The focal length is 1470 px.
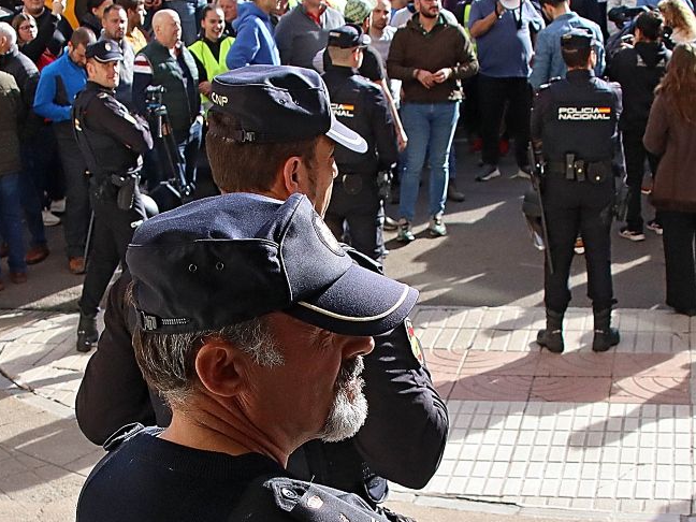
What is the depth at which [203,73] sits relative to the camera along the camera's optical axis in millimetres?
11081

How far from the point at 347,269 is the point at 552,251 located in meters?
6.38

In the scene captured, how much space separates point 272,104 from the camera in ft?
15.6

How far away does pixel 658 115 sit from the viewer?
346 inches

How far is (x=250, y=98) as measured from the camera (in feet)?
15.6

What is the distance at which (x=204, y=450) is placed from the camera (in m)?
2.11

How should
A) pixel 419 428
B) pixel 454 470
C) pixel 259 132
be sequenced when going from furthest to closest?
pixel 454 470
pixel 259 132
pixel 419 428

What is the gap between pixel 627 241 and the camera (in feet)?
35.6

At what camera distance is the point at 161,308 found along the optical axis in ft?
7.00

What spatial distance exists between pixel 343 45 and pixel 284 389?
6.82 meters

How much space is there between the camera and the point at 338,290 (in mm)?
2168

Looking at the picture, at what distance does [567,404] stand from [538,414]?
21cm

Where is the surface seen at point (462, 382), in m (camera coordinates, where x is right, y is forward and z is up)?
(0.64, 8.19, -0.68)

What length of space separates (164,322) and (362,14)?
32.7 feet

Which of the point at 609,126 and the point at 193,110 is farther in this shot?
the point at 193,110

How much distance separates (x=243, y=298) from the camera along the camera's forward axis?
207 cm

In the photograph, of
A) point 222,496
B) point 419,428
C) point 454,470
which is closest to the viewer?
point 222,496

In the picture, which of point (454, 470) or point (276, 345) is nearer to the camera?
point (276, 345)

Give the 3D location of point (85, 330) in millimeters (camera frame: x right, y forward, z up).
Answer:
(-1606, 8976, -424)

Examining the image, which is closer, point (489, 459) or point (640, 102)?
point (489, 459)

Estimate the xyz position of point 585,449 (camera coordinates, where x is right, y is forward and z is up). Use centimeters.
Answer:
(116, 716, -92)

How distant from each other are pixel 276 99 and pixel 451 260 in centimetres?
585

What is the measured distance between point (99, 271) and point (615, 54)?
13.2 feet
